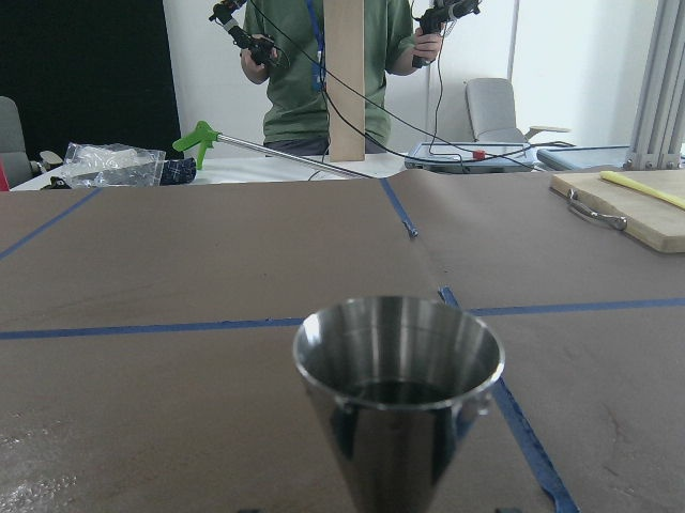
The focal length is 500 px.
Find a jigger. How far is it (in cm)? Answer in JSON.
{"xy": [398, 371], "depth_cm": 13.2}
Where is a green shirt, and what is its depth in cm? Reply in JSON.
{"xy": [298, 117], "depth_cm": 156.8}
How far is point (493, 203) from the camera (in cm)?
59.6
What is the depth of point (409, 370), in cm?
13.1
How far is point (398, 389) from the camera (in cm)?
13.1
